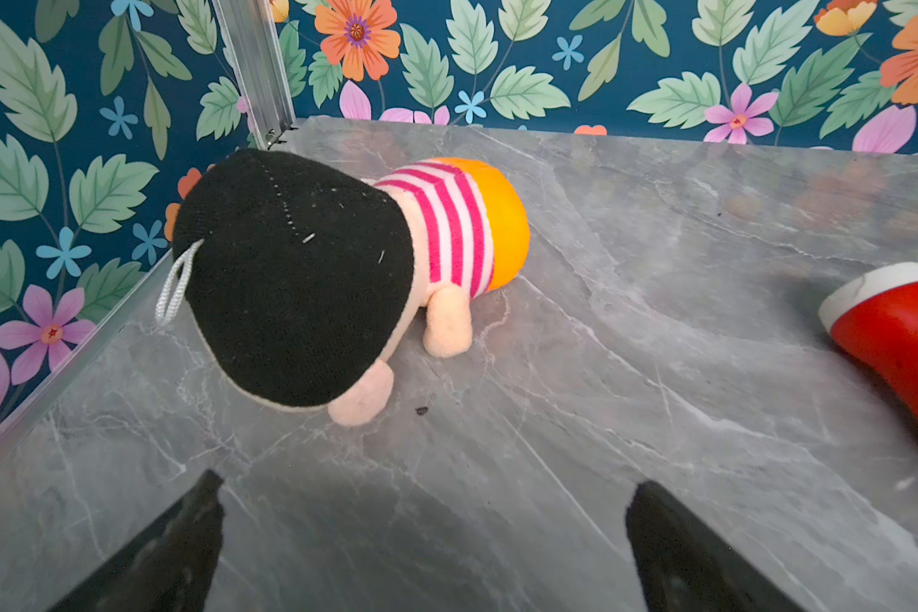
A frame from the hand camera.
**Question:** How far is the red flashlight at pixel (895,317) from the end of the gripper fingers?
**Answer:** 9.1 in, roughly.

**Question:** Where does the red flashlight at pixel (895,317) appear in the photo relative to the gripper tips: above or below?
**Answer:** In the photo, the red flashlight at pixel (895,317) is above the gripper tips.

